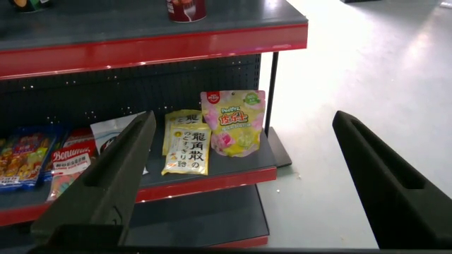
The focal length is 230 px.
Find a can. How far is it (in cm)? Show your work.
Pixel: (187, 13)
Edges: (168, 11), (205, 11)
Span in the image = 205 - 168 = 37 px
True span ~ 6.1 cm
Depth = focal length * true span / span in the image = 230 * 6.1 / 37 = 37.9 cm
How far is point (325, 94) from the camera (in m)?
1.795
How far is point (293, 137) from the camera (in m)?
1.514
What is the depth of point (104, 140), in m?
0.702
